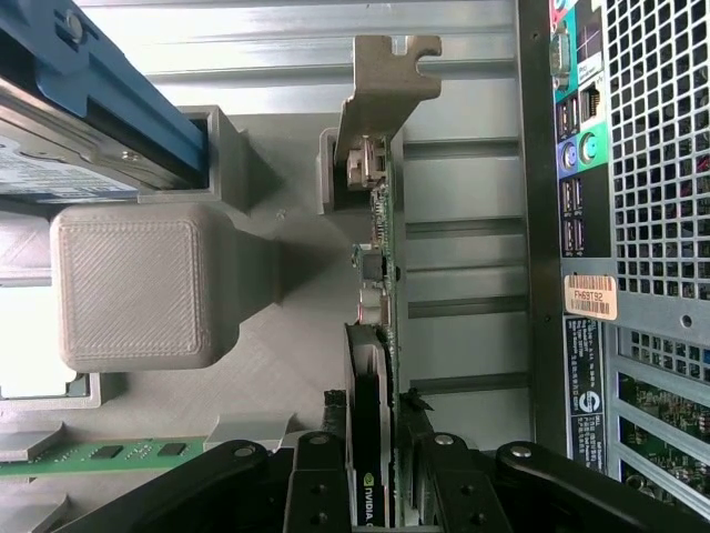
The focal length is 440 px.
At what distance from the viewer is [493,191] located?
0.220 metres

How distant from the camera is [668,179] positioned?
138mm

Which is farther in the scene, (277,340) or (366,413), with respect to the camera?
(277,340)

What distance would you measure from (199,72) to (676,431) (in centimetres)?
26.0

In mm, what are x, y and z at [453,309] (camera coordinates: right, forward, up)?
(50, 221, -19)

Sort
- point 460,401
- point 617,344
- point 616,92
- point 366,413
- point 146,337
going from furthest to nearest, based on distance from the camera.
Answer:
point 460,401
point 617,344
point 616,92
point 366,413
point 146,337

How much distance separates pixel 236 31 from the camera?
0.704 feet

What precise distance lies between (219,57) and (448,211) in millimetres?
138

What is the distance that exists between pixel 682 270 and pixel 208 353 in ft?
0.463

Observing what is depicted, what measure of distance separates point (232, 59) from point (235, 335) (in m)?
0.181

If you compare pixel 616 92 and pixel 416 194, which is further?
pixel 416 194

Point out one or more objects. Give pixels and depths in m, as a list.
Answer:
- gray holder [144,289]: 0.072 m

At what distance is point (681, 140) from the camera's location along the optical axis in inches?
5.17

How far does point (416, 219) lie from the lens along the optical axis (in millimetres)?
220

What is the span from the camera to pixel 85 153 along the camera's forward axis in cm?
11.9

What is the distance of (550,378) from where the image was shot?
0.686ft

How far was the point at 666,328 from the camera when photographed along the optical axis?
142 mm

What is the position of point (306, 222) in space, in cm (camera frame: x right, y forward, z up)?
(-2.3, 21.3, 2.4)
